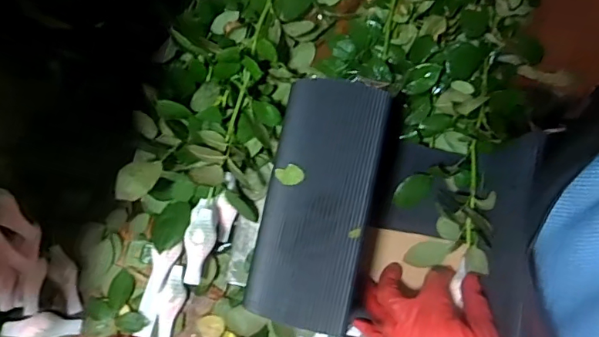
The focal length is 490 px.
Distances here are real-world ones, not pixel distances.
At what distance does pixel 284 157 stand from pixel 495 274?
249 millimetres

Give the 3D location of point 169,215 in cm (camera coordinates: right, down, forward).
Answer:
(-14.9, 5.4, 56.7)

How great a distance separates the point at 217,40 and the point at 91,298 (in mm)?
339

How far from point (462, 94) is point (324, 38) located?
19.4 cm

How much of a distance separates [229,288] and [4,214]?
24.9 centimetres

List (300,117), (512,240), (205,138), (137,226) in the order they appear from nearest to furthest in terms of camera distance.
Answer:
(300,117) < (512,240) < (205,138) < (137,226)

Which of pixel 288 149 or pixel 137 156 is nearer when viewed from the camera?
pixel 288 149

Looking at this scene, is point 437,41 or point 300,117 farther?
point 437,41

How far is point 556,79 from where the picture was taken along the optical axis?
556 mm

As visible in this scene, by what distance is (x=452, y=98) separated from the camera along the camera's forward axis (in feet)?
1.874

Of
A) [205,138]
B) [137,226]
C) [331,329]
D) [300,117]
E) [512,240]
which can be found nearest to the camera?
[331,329]

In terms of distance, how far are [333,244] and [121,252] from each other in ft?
1.023

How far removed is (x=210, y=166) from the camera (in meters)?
0.524

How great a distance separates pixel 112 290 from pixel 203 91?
25.7 centimetres

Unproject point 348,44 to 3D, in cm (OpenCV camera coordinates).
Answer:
(6.2, -15.5, 61.2)

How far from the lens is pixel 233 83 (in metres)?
0.565

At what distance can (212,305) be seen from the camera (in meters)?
0.581

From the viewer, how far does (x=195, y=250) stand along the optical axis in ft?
1.749

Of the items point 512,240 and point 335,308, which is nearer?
point 335,308

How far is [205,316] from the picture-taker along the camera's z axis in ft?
1.891

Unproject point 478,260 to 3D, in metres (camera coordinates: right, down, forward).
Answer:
(0.184, 0.094, 0.506)

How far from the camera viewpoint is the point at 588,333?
277 millimetres

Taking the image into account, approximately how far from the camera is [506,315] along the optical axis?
47.1cm
